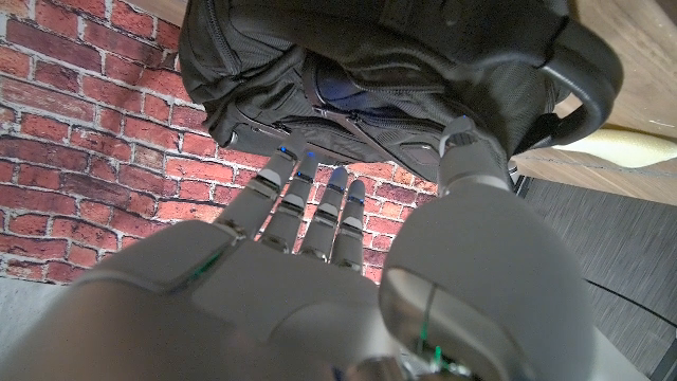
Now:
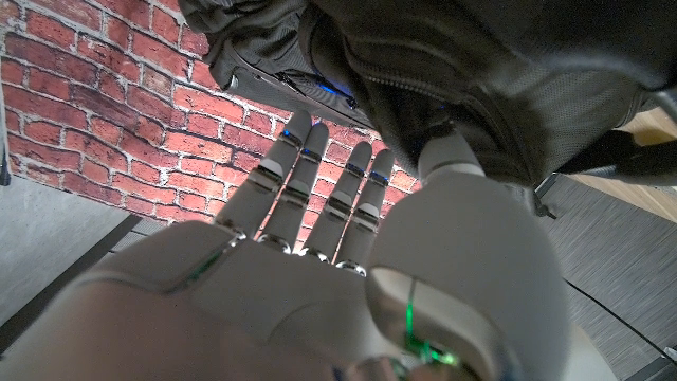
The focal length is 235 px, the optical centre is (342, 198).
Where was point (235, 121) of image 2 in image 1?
[225, 181]
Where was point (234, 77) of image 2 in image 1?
[234, 134]
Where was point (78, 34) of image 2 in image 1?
[72, 127]
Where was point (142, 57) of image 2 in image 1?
[134, 138]
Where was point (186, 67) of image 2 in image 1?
[177, 139]
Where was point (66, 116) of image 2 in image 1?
[54, 205]
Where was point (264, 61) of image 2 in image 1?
[264, 114]
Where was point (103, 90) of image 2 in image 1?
[94, 174]
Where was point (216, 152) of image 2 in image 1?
[208, 214]
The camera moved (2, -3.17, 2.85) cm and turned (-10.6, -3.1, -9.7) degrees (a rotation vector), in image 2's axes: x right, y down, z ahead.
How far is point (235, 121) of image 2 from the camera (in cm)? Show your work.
Same point in image 1: (225, 181)
Lens distortion: small
With the camera's turn undone = (225, 181) rotated by (10.6, 3.1, 9.7) degrees = (245, 118)
Shift in x = 245 - 235 = 10 px
Pixels from centre = 245 - 342 = -97 px
Depth = (focal length * move right - pixels from centre * move ahead) / shift = (235 * 2 - (-97) * 2.85) / 10 = (470 - (-276.45)) / 10 = 746.45 / 10 = 74.6 cm
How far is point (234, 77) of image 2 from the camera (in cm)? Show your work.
Same point in image 1: (234, 134)
Lens distortion: small, but non-square pixels can throw off triangulation
Depth: about 30.0 cm
